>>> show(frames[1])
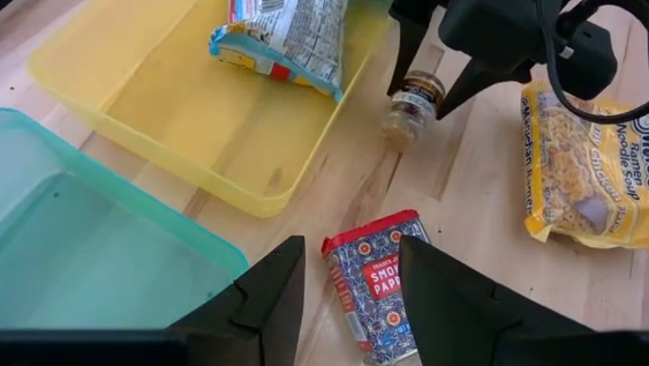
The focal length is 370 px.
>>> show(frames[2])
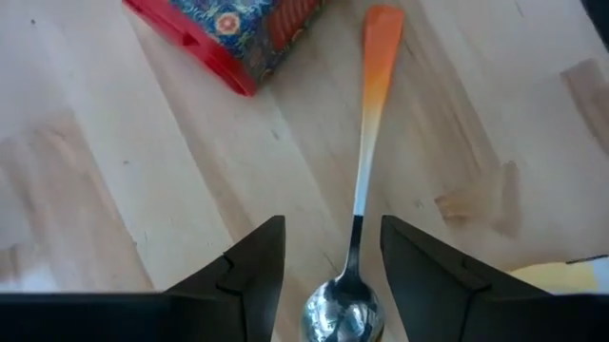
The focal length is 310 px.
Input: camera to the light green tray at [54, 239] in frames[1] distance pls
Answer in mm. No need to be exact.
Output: about 251mm
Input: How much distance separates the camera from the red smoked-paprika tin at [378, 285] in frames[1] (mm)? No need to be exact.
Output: about 228mm
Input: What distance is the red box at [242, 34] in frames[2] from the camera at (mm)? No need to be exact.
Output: about 98mm
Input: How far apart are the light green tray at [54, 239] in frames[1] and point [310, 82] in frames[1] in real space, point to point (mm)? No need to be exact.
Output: about 218mm
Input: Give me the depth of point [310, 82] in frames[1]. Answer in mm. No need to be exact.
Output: about 305mm
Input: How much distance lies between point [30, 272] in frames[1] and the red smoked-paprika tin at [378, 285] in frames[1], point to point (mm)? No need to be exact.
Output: about 228mm
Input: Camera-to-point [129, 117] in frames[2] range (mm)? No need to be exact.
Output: about 145mm
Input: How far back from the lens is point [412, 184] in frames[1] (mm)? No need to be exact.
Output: about 307mm
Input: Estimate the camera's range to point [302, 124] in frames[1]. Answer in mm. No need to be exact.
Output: about 313mm
